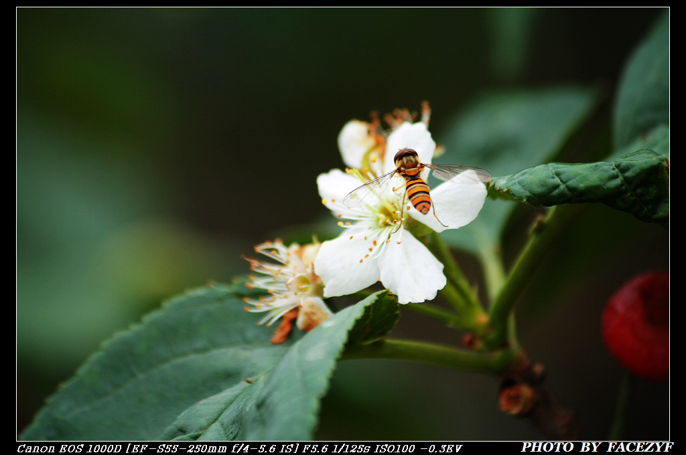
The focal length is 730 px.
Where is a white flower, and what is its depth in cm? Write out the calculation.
Location: (382, 219)
Endpoints: (381, 282), (403, 122)
Apparent span = sqrt((403 - 381)^2 + (282 - 122)^2) = 162 px
True span: about 1.9 cm
Distance = focal length * true span / apparent span = 730 * 1.9 / 162 = 8.6 cm
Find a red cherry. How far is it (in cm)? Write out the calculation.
Location: (640, 326)
Endpoints: (639, 276), (642, 377)
Apparent span = sqrt((642 - 639)^2 + (377 - 276)^2) = 101 px
True span: about 1.4 cm
Distance = focal length * true span / apparent span = 730 * 1.4 / 101 = 10.1 cm
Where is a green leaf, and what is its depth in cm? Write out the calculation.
Location: (199, 376)
Endpoints: (27, 428), (386, 302)
Apparent span = sqrt((386 - 27)^2 + (428 - 302)^2) = 380 px
True span: about 5.0 cm
Distance = focal length * true span / apparent span = 730 * 5.0 / 380 = 9.6 cm
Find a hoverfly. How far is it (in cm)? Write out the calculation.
Location: (415, 180)
Endpoints: (346, 196), (487, 171)
Apparent span = sqrt((487 - 346)^2 + (196 - 171)^2) = 143 px
True span: about 1.8 cm
Distance = focal length * true span / apparent span = 730 * 1.8 / 143 = 9.2 cm
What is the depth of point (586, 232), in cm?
12.6
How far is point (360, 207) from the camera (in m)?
0.094
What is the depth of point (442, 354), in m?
0.092
